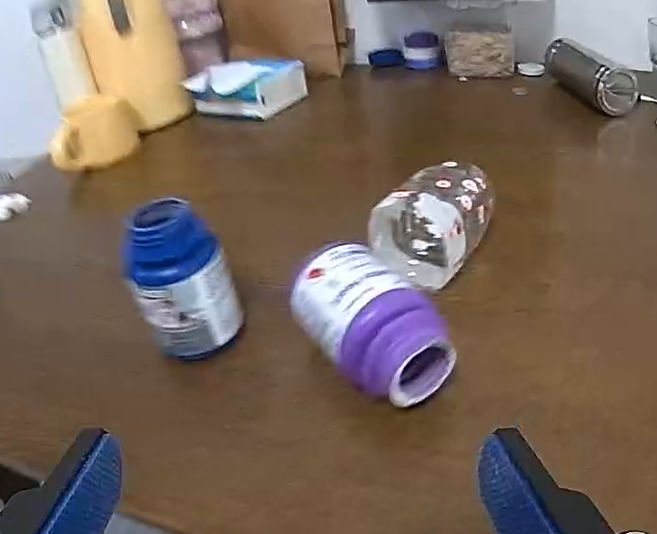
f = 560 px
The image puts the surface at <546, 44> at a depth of 77.1 cm.
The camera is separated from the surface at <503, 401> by 29.8 cm.
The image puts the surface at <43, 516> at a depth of 7.6 cm.
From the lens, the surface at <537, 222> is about 43.8 cm away.
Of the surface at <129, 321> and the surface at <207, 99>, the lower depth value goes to the surface at <129, 321>.
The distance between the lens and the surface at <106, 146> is 68.4 cm.
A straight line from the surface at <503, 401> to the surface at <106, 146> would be 59.7 cm long.
